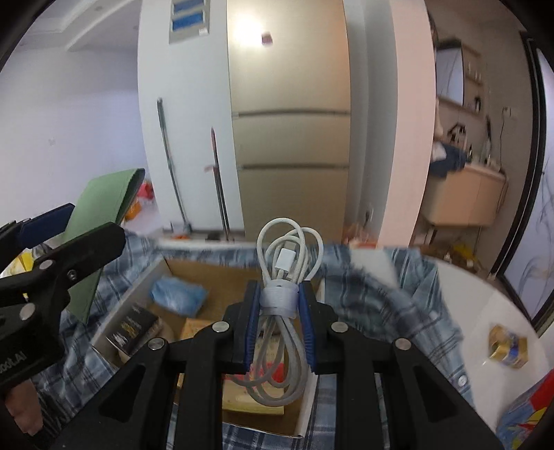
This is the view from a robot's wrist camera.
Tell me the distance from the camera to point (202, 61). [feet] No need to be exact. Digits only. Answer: 4
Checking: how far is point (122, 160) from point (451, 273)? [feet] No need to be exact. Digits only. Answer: 11
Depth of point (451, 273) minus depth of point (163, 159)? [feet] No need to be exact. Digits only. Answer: -4
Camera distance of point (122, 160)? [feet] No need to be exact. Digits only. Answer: 8
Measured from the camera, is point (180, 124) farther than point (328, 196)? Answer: Yep.
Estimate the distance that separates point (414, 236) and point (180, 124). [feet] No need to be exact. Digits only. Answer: 7
